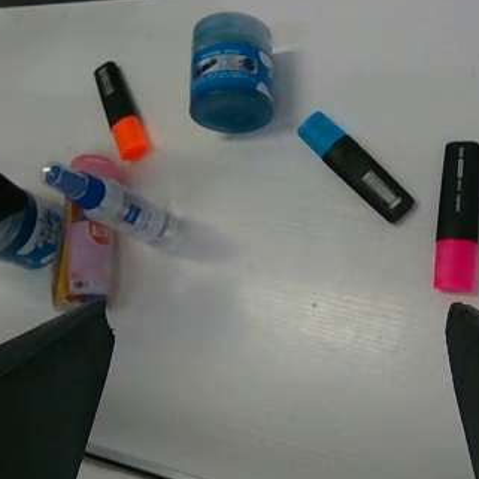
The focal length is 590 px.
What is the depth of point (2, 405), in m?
0.096
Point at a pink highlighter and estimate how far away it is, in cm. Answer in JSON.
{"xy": [457, 235], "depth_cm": 38.5}
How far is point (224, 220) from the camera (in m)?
0.464
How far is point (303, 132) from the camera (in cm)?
44.6
